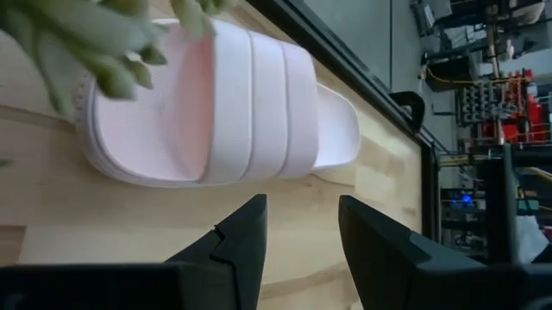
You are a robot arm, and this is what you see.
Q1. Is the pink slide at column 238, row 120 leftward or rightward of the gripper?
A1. Left.

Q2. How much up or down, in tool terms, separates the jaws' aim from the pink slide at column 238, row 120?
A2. 21 millimetres up.

